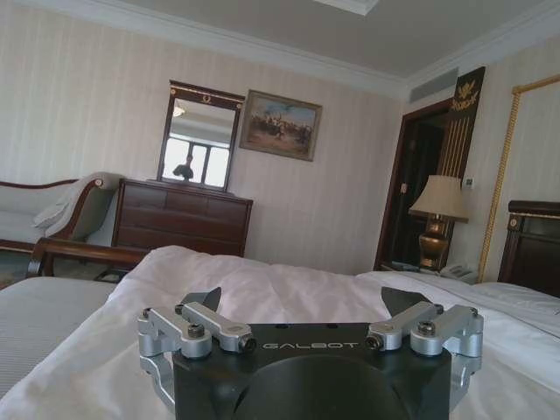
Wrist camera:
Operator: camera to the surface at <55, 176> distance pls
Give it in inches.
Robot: I'd estimate 127.9 inches.
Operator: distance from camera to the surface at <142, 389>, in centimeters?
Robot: Around 53.1 centimeters.
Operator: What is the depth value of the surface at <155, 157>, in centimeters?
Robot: About 341.6 centimeters.
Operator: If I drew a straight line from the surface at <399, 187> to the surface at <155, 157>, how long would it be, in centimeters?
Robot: 259.3 centimeters or so.
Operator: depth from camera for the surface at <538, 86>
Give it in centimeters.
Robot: Somewhere near 224.6 centimeters.
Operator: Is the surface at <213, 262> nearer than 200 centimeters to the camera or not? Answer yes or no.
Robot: yes
